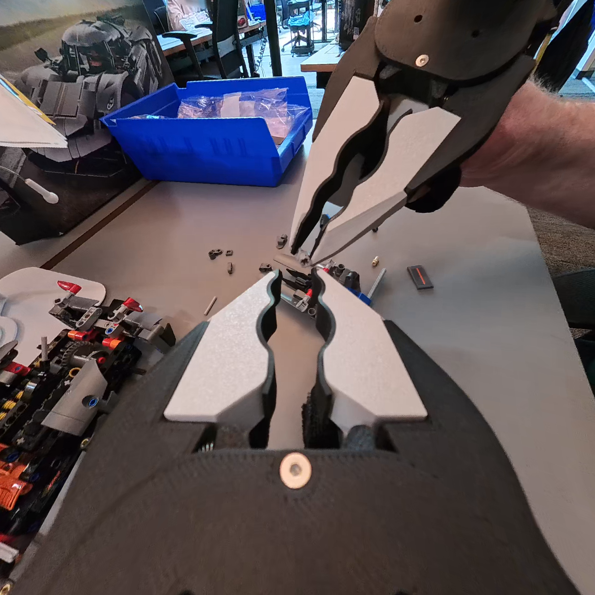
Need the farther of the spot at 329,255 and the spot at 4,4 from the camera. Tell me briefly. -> The spot at 4,4, I'd say.
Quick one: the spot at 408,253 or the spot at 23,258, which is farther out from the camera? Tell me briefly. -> the spot at 23,258
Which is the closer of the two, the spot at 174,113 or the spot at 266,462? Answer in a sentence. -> The spot at 266,462 is in front.
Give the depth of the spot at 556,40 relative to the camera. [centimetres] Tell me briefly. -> Looks like 123.7 centimetres.
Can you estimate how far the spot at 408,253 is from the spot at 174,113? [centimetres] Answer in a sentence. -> It comes to 55.5 centimetres.
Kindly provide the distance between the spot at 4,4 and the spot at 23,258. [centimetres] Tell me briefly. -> 29.7 centimetres
